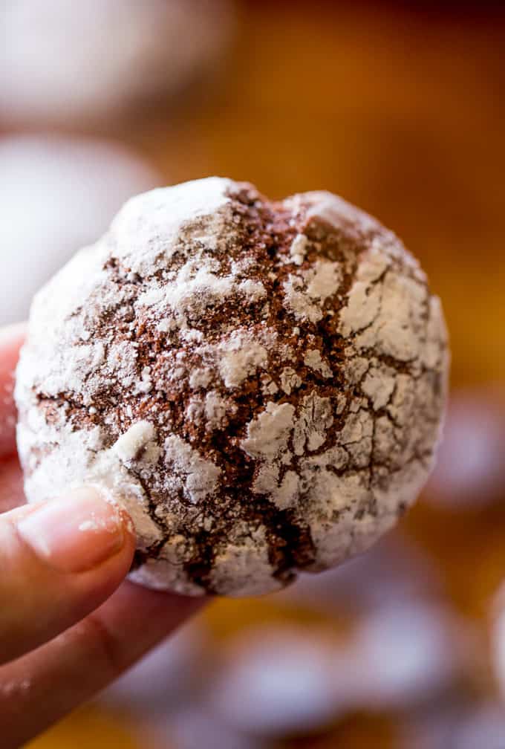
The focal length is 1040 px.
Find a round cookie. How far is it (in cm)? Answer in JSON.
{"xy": [237, 381], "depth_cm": 11.7}
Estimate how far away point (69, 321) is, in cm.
12.3
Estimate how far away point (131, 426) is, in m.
0.119
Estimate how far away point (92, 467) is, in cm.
12.0
